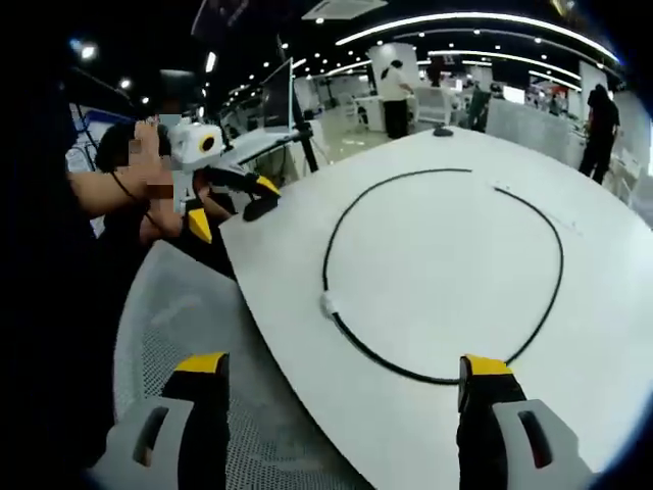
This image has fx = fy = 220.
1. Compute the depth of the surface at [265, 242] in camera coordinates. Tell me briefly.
It's about 42.9 centimetres away.
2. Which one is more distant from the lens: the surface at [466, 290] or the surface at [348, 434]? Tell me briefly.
Looks like the surface at [466, 290].
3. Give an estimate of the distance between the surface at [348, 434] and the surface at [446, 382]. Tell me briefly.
About 11.1 centimetres.
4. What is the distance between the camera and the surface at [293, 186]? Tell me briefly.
The depth is 61.5 centimetres.
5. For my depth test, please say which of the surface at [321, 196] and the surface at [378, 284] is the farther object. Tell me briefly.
Probably the surface at [321, 196].
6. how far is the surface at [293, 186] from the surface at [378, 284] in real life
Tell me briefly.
Straight line: 44.7 centimetres.
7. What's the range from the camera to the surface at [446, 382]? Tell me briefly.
About 17.2 centimetres from the camera.
